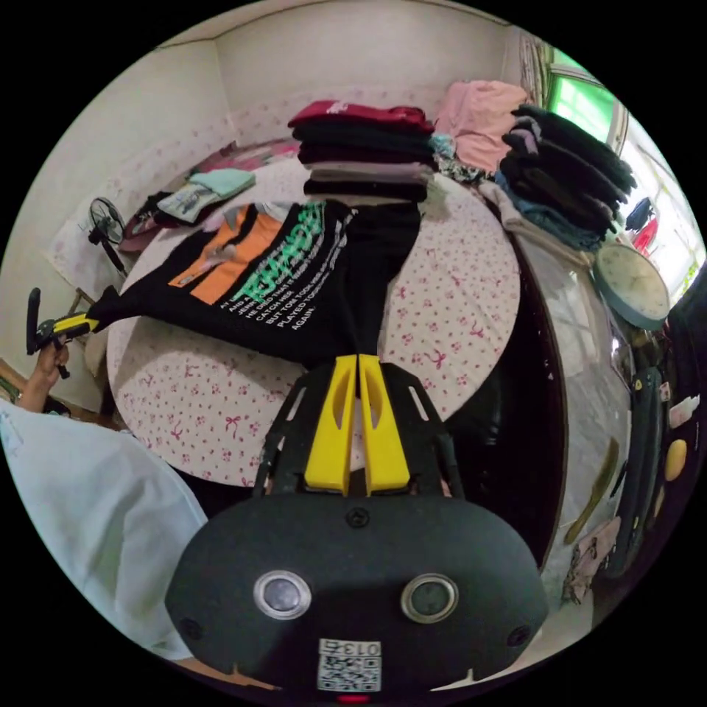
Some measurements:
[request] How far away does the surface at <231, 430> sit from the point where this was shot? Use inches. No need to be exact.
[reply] roughly 10 in
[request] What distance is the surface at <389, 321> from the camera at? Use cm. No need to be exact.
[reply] roughly 30 cm
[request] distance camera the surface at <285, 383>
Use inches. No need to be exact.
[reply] roughly 10 in
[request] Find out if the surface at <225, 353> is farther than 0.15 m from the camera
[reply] yep
